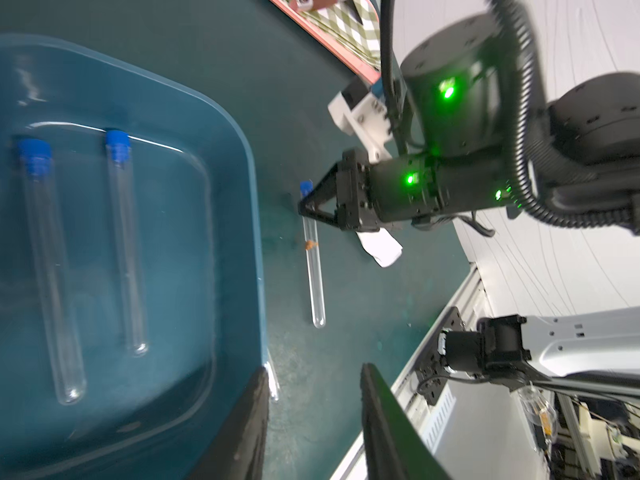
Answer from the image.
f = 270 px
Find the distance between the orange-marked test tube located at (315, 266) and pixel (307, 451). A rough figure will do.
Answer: 0.18 m
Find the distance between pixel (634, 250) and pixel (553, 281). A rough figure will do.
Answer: 0.13 m
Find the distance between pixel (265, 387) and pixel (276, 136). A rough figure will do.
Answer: 0.30 m
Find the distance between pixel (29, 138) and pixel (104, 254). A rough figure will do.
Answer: 0.08 m
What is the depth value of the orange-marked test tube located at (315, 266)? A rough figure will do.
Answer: 0.33 m
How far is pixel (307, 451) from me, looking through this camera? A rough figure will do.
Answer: 0.27 m
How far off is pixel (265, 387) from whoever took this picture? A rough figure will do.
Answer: 0.09 m
